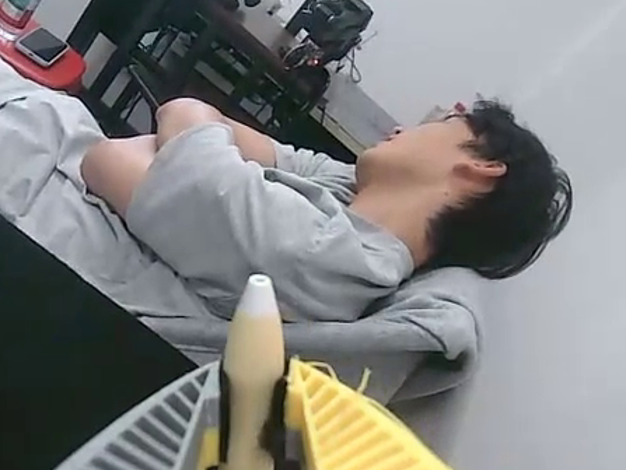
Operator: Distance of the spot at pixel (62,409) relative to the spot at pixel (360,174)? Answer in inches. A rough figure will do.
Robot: About 18 in.
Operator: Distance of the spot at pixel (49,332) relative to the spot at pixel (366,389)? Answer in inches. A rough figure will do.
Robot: About 12 in.
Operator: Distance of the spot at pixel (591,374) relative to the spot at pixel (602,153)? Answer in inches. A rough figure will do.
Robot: About 26 in.
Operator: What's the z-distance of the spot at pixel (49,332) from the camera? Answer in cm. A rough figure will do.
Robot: About 45 cm.
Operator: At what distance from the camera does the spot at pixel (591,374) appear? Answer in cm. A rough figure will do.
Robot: About 120 cm.
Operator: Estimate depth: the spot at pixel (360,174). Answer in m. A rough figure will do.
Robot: About 0.76 m.
